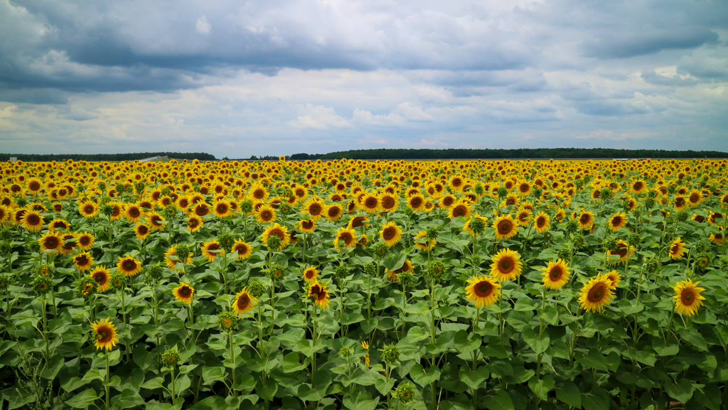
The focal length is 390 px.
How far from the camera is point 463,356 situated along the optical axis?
4.25 meters

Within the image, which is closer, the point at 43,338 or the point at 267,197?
the point at 43,338

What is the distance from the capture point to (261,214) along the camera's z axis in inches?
294

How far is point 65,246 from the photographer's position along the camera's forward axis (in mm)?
6652

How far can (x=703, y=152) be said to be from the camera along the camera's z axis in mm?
72750

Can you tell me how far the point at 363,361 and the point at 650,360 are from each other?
328cm

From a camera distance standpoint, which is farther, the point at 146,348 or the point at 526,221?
the point at 526,221

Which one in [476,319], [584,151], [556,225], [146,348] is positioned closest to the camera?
[476,319]

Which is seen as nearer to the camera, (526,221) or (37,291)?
(37,291)

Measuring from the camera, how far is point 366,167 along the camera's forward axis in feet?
62.7

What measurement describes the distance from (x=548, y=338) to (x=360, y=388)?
7.05 ft

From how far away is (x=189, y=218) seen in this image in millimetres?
7707

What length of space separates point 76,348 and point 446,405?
466 centimetres

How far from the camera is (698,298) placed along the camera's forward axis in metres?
4.45

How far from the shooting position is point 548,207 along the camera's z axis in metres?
9.42

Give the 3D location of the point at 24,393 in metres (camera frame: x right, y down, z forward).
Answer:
(-4.05, 2.24, 4.65)

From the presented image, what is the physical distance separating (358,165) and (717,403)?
16337 mm

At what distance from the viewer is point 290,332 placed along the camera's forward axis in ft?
15.4

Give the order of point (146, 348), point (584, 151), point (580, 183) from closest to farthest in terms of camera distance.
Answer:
point (146, 348)
point (580, 183)
point (584, 151)

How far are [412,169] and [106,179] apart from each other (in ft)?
41.2

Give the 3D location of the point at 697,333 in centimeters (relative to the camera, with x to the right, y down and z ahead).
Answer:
(392, 151, 459)

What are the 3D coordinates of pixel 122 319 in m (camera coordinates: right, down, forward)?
(-3.37, 1.59, 5.45)

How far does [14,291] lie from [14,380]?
1.19 m
